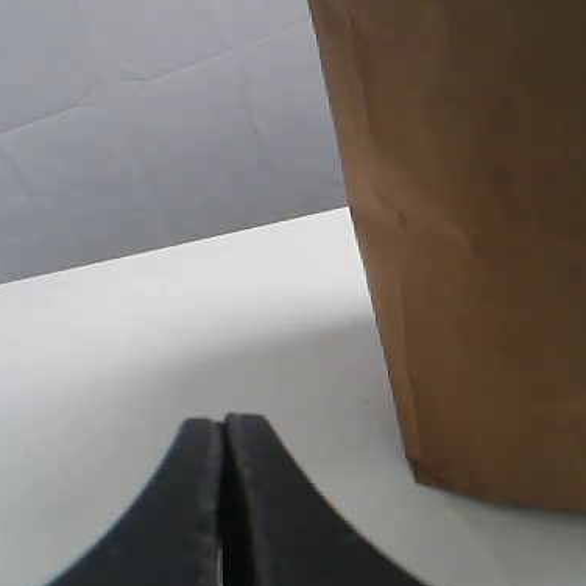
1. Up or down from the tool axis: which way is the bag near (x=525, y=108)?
up
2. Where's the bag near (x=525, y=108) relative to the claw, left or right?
right
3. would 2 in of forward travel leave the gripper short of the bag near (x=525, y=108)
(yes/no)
yes
